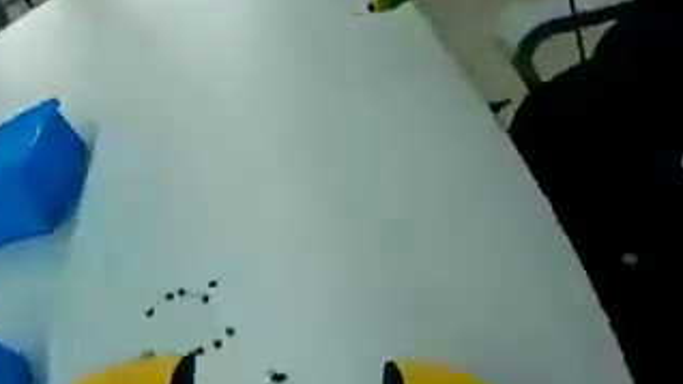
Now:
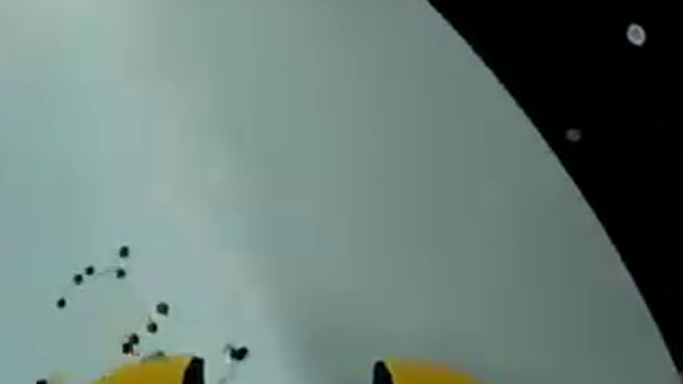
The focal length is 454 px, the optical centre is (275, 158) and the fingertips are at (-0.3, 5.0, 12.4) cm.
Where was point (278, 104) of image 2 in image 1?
[361, 188]
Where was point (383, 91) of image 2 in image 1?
[444, 187]
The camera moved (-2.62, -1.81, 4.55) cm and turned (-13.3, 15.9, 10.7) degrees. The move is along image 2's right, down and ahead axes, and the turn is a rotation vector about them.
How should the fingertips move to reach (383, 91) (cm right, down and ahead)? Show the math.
Same point in image 1: (444, 187)
Lens distortion: too large to triangulate
Depth by eye: about 20.6 cm
Right of the camera = (x - centre x) * depth / focal length = (383 - 275) * 20.6 / 454 = 4.9 cm
Down from the camera = (y - centre y) * depth / focal length = (91 - 158) * 20.6 / 454 = -3.0 cm
Offset = (right, down, depth) - fingertips = (4.9, -3.0, 20.6) - (-0.3, 5.0, 12.4) = (5.2, -8.0, 8.2) cm
Between the fingers? no
